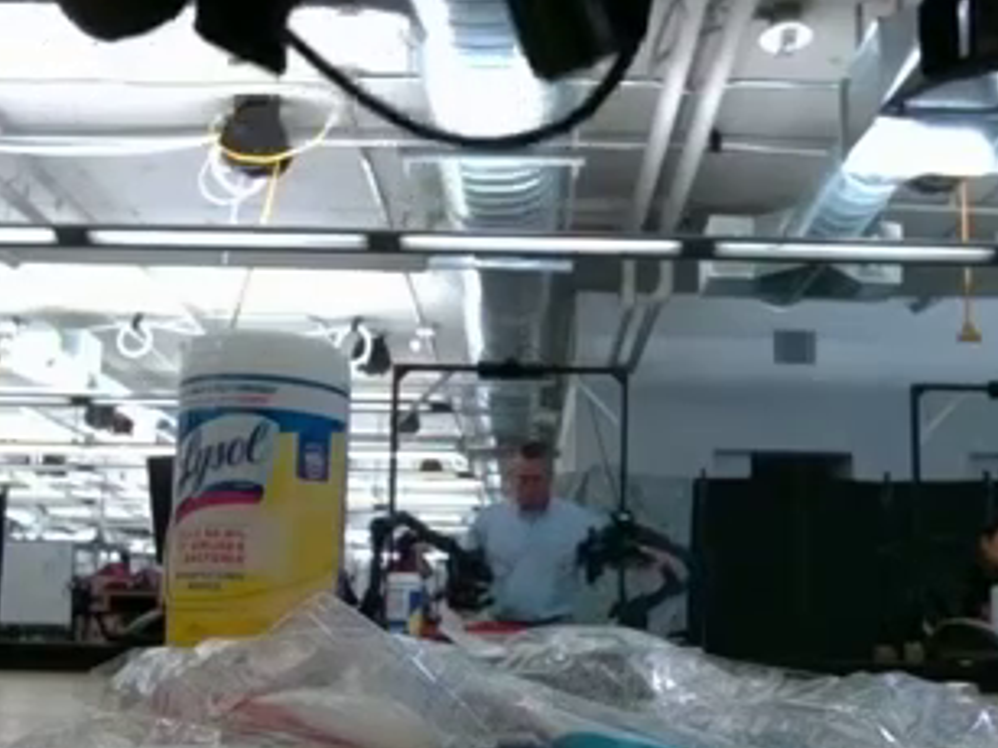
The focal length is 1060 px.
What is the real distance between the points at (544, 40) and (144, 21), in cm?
17.4
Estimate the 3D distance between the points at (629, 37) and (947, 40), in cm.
14.8
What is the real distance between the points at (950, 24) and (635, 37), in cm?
14.5
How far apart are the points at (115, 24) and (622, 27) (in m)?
0.197
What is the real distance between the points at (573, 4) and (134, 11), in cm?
18.0
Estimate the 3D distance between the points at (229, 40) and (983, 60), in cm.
27.0
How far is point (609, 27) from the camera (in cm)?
34.1
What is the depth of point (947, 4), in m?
0.403
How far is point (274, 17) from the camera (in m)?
0.396
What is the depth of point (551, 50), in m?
0.324
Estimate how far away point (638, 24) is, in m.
0.345
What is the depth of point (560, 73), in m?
0.329
